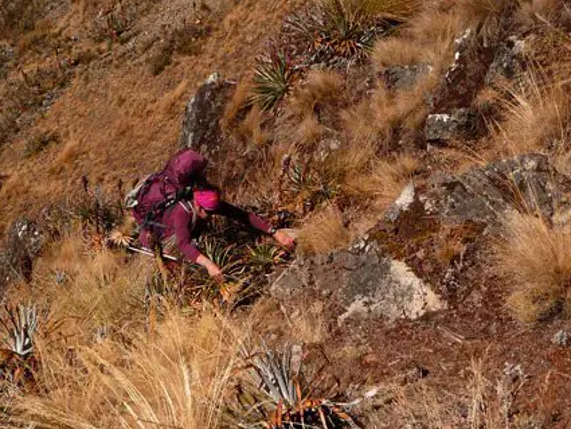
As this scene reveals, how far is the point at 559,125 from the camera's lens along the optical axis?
4.71 metres

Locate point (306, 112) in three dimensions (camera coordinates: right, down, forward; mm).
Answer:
(236, -1158, 7506)

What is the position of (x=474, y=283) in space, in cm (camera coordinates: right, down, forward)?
(116, 42, 411)

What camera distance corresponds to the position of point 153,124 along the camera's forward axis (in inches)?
428

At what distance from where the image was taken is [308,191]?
6398mm

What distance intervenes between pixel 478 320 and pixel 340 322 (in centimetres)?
90

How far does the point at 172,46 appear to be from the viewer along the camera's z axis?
42.1ft

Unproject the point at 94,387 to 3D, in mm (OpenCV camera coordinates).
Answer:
(-1200, 1089, 4065)

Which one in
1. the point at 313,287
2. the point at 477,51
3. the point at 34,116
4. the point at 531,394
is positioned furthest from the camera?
the point at 34,116

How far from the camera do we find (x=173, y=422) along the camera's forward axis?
3416 mm

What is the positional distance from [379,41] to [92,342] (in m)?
4.55

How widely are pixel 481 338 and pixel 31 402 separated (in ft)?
8.61

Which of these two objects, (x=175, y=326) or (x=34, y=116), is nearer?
(x=175, y=326)

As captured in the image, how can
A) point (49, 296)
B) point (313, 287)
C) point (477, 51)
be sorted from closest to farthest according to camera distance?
point (313, 287) < point (477, 51) < point (49, 296)

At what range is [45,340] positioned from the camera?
203 inches

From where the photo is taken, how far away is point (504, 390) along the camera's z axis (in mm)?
3203

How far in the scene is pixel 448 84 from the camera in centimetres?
602

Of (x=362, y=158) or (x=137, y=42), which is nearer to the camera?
(x=362, y=158)

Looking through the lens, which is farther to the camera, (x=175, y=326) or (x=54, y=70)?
(x=54, y=70)

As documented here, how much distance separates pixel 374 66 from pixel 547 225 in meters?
3.86

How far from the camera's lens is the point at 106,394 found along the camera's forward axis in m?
4.00

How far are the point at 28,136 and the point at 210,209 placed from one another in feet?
31.0

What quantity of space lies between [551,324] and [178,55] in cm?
1014
